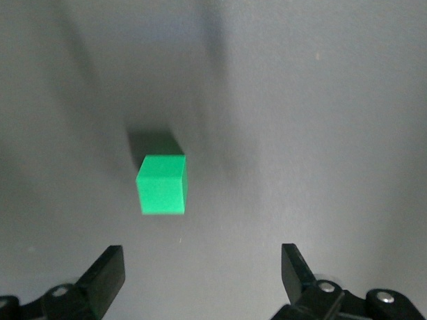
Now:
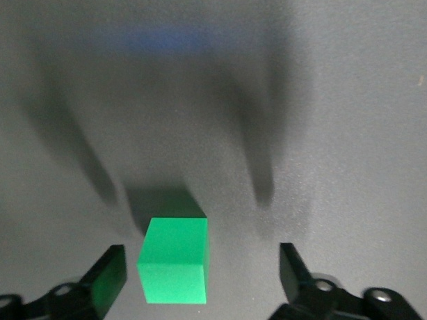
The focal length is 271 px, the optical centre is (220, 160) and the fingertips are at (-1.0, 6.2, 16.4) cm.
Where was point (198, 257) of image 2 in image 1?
[178, 173]
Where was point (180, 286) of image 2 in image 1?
[166, 197]
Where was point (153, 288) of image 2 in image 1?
[147, 199]
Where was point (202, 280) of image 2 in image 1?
[181, 192]
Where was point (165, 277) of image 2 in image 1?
[155, 189]
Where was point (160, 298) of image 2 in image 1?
[151, 208]
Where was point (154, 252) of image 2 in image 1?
[148, 171]
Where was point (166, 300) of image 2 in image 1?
[156, 210]
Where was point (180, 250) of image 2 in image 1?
[166, 171]
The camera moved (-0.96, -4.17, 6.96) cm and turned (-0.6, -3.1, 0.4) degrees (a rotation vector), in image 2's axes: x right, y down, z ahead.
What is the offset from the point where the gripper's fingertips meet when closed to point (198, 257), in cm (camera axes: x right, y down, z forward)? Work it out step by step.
Match in image 1: (178, 173)
Lens distortion: small
Corrected for the turn = (178, 173) rotated by (0.6, 3.1, -0.4) degrees = (193, 170)
Disparity in y = 170 - 257 = -87 px
Pixels from centre = 170 - 160 = 10 px
Depth = (focal length * move down - pixels from centre * move ahead) / disparity = (271 * (-4.17) - 10 * 6.96) / (-87) = (-1130.07 - 69.6) / (-87) = -1199.67 / (-87) = 13.8 cm
Right of the camera = (x - centre x) * depth / focal length = (198 - 220) * 13.8 / 271 = -1.1 cm
Down from the camera = (y - centre y) * depth / focal length = (257 - 160) * 13.8 / 271 = 4.9 cm
Offset = (right, down, depth) - fingertips = (-1.1, 4.9, 13.8) - (-1.0, 6.2, 16.4) = (-0.1, -1.3, -2.6) cm
Is that point where the fingertips would close? maybe
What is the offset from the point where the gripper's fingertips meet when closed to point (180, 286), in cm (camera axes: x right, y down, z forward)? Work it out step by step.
Match in image 1: (166, 197)
Lens distortion: small
Corrected for the turn = (166, 197) rotated by (0.6, 3.1, -0.4) degrees = (181, 194)
Disparity in y = 194 - 286 = -92 px
Pixels from centre = 194 - 160 = 34 px
Depth = (focal length * move down - pixels from centre * move ahead) / disparity = (271 * (-4.17) - 34 * 6.96) / (-92) = (-1130.07 - 236.64) / (-92) = -1366.71 / (-92) = 14.9 cm
Right of the camera = (x - centre x) * depth / focal length = (180 - 220) * 14.9 / 271 = -2.2 cm
Down from the camera = (y - centre y) * depth / focal length = (286 - 160) * 14.9 / 271 = 6.9 cm
Offset = (right, down, depth) - fingertips = (-2.2, 6.9, 14.9) - (-1.0, 6.2, 16.4) = (-1.2, 0.7, -1.5) cm
Is that point where the fingertips would close? yes
